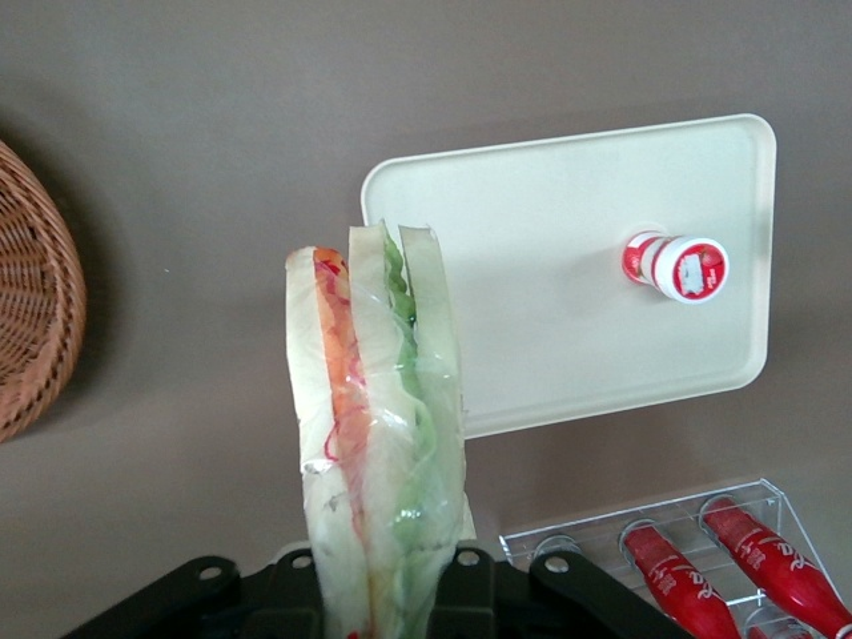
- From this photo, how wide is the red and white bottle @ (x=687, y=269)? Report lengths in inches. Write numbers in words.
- two inches
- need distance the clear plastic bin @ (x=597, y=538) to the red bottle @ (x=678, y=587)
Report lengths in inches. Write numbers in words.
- four inches
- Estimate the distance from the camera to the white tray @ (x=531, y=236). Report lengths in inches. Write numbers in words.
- eighteen inches
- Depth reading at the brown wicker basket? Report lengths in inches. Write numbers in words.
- sixteen inches
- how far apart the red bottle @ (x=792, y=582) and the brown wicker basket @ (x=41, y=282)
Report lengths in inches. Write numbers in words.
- twenty-seven inches
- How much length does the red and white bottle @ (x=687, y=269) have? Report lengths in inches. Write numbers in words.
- four inches
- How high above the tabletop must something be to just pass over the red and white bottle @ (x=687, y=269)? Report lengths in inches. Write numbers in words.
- three inches
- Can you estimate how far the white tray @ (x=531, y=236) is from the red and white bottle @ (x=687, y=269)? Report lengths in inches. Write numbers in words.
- five inches
